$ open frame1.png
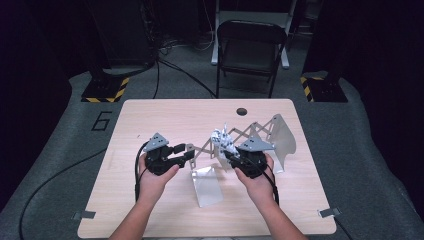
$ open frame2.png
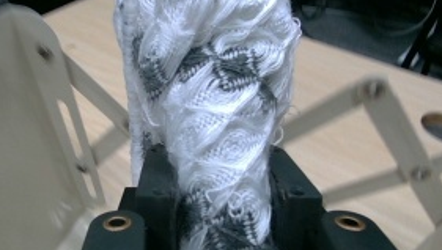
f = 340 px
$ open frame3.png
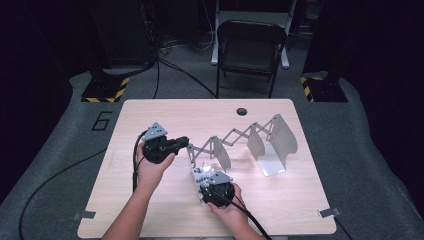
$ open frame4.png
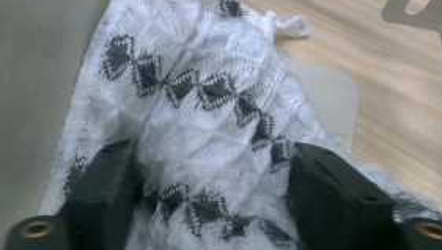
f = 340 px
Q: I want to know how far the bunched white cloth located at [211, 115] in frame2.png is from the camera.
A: I'd say 8.3 cm.
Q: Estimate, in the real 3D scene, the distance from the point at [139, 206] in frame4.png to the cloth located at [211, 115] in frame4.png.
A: Approximately 3.1 cm.
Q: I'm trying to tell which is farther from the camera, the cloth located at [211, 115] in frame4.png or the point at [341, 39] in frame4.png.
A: The point at [341, 39] in frame4.png is the more distant one.
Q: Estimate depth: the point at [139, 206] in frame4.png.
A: Roughly 8.7 cm.
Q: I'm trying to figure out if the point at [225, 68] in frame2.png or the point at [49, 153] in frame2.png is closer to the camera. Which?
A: The point at [225, 68] in frame2.png is closer.
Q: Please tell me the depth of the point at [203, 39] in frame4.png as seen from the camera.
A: Its depth is about 10.4 cm.
